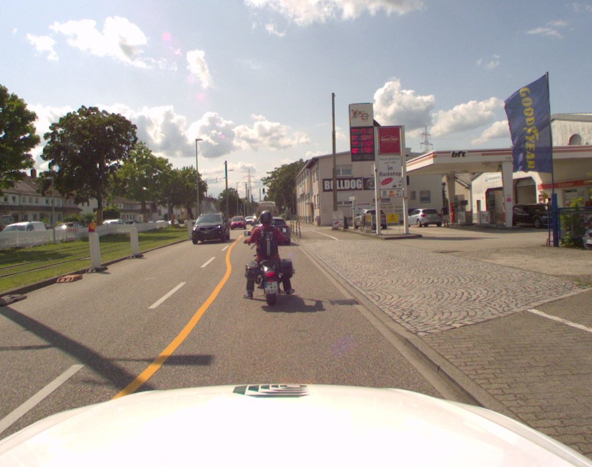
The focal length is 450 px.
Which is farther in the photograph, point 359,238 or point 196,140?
point 196,140

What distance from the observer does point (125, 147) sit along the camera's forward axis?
41103mm

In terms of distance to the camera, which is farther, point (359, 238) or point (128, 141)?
point (128, 141)

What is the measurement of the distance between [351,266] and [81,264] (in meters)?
9.12

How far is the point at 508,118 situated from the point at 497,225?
48.4 feet

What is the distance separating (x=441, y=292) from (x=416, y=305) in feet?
3.44

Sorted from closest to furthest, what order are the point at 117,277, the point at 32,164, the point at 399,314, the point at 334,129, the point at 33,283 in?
the point at 399,314, the point at 33,283, the point at 117,277, the point at 32,164, the point at 334,129

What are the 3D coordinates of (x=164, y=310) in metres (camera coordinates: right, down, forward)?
(-2.20, 1.24, 7.36)

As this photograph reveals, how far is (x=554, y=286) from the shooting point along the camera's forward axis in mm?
8358

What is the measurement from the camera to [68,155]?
37.2 metres

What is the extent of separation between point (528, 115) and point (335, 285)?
37.5 feet

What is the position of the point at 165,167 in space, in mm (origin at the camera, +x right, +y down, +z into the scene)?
(-17649, -8781, 58624)

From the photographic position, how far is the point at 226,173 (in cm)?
6893

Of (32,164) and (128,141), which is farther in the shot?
(128,141)

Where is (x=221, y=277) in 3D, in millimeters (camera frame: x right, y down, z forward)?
(-1911, 1066, 11211)

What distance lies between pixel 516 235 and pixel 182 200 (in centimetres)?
5752

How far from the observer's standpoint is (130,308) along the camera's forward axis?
24.8ft

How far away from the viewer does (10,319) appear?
7183 millimetres

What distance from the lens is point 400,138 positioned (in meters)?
25.5

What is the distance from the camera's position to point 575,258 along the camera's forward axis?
1272 cm

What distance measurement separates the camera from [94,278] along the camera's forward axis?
12043mm

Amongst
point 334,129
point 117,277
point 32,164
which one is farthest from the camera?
point 334,129

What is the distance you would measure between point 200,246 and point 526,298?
1716cm
